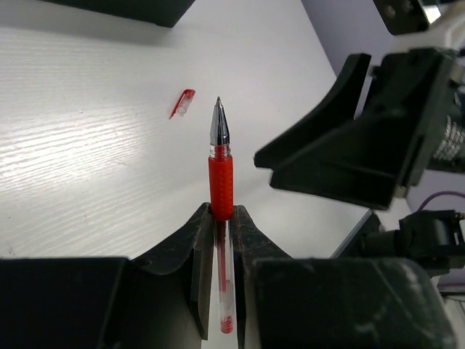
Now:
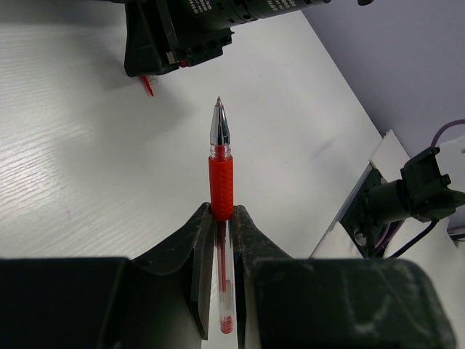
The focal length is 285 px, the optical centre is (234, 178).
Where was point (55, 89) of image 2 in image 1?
[93, 98]
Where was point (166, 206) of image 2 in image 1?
[176, 223]
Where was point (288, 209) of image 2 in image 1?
[288, 243]
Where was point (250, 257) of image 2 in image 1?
on the gripper
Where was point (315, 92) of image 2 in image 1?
hidden
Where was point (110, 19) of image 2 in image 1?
[151, 40]
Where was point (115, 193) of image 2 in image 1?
[130, 203]
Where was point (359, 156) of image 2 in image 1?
hidden
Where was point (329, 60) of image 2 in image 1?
hidden
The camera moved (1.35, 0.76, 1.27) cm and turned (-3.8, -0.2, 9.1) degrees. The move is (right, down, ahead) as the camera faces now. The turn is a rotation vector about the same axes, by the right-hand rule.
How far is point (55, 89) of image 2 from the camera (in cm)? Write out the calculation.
Same point in image 1: (93, 98)
Lens distortion: small
With the camera's turn undone = (93, 98) rotated by (3.8, 0.2, -9.1) degrees = (79, 101)
Disparity in x = 79 − 55 = 24 px
Pixels from centre = 79 − 234 = -155 px
Depth = (focal length × move right − pixels from centre × move ahead) ÷ disparity = (285 × 1.35 − (-155) × 1.27) ÷ 24 = (384.75 − (-196.85)) ÷ 24 = 581.6 ÷ 24 = 24.2 cm
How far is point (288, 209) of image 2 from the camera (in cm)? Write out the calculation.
Same point in image 1: (288, 243)
Lens distortion: small
With the camera's turn undone = (288, 243) rotated by (3.8, 0.2, -9.1) degrees = (296, 214)
Disparity in x = 296 − 288 = 8 px, too small to triangulate
Depth by eye ≈ 36.6 cm
